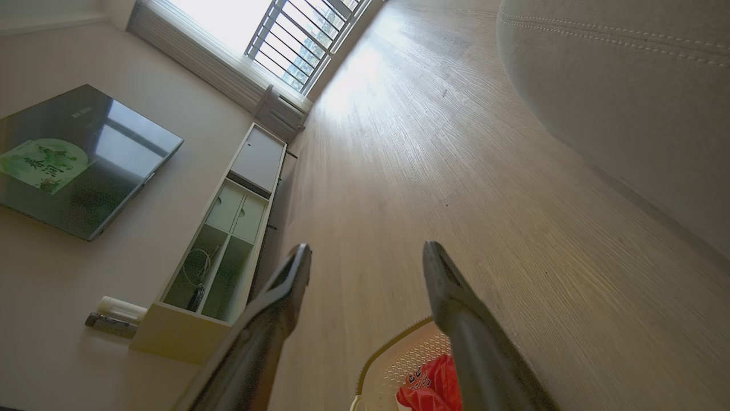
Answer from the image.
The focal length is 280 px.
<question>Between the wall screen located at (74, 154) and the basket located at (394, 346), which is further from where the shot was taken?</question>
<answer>the wall screen</answer>
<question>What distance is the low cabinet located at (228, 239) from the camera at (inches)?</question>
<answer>~61.1 in</answer>
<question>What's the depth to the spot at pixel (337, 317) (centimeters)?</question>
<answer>~95.5 cm</answer>
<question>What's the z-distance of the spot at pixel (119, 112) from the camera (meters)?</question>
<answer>~2.070 m</answer>
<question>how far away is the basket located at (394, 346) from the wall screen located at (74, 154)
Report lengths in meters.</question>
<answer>~2.178 m</answer>
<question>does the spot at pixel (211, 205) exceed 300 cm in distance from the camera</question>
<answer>nope</answer>
